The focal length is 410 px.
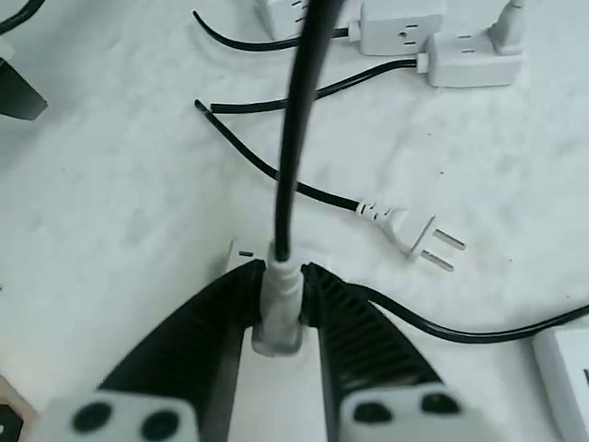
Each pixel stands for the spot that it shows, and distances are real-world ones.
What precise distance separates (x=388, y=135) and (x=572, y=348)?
5.27 inches

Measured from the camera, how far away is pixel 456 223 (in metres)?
0.204

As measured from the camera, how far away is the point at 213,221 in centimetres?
22.0

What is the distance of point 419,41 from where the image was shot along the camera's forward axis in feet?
0.812

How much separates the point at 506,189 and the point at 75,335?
22.3cm

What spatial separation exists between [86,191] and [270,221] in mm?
110

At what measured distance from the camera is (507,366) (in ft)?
0.567

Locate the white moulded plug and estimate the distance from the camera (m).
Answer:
[277,318], 0.128 m

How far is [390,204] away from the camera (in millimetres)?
213

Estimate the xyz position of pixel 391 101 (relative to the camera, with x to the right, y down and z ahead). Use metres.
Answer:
(0.051, -0.070, 0.243)

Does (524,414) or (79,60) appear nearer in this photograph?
(524,414)

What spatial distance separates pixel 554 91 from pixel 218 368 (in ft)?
0.784

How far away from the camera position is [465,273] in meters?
0.193

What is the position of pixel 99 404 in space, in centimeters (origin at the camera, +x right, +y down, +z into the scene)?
(-3.7, 3.3, 7.4)

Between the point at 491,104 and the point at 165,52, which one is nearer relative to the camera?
the point at 491,104

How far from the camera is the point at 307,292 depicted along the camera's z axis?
0.127 meters

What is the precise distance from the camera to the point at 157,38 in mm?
295

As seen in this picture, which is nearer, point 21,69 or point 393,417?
point 393,417
